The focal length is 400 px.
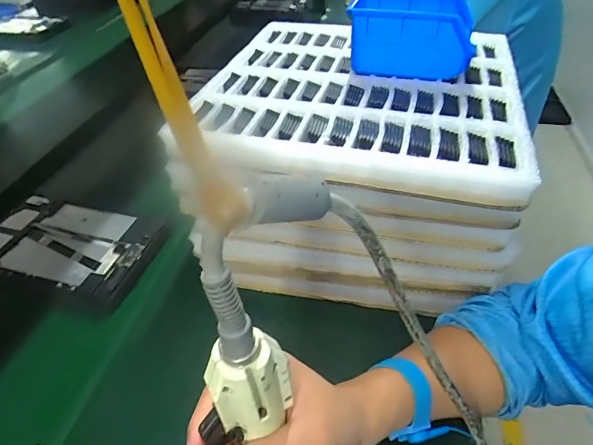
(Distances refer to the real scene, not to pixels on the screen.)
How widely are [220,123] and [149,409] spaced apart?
0.933 feet

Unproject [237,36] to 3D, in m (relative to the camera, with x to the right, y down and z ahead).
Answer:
(-0.200, -0.631, 1.334)

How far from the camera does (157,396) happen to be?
0.382m

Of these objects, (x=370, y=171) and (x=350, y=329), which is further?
(x=350, y=329)

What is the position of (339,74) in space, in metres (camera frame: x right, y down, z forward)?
(0.051, -0.174, 0.465)

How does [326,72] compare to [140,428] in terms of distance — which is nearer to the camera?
[140,428]

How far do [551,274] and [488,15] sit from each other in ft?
1.981

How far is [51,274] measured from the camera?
0.505 meters

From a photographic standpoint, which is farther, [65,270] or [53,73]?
[53,73]

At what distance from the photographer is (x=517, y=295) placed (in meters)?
0.385

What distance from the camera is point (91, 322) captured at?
472 millimetres

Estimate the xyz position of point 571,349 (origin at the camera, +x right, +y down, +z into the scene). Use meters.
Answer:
(0.224, 0.104, 0.322)

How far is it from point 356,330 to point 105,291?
0.313 meters

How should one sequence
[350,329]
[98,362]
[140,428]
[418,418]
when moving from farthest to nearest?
1. [350,329]
2. [98,362]
3. [140,428]
4. [418,418]

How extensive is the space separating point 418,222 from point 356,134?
0.102 meters

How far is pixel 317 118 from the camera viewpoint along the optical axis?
0.401 metres

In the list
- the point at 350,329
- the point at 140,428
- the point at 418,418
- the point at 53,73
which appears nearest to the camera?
the point at 418,418

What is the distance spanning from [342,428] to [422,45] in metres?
0.373

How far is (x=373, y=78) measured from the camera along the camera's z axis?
0.453 metres

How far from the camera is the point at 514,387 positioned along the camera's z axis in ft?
1.127

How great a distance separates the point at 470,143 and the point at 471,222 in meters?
0.071

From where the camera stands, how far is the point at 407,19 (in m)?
0.401

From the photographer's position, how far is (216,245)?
0.153m
